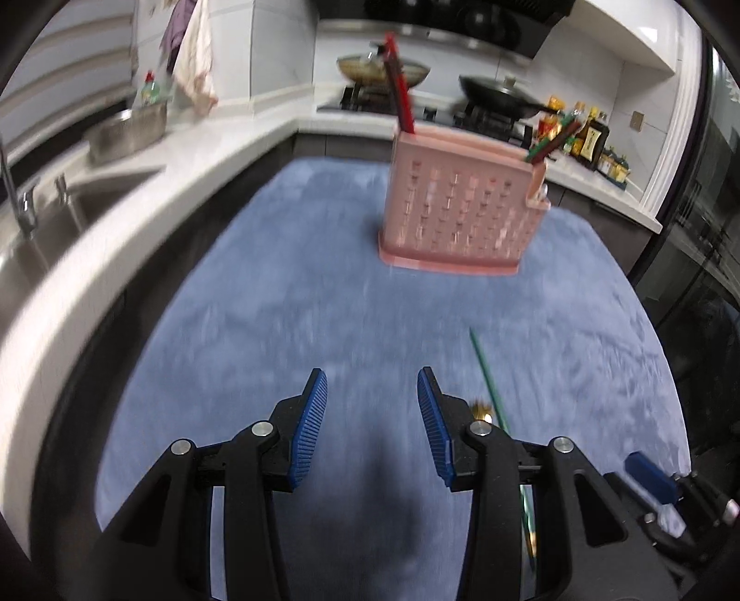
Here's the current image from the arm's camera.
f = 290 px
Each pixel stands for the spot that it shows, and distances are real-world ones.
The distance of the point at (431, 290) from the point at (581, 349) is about 7.8 inches.
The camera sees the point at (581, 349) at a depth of 10.4 inches.
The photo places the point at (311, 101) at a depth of 32.4 inches.
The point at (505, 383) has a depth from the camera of 9.1 inches.
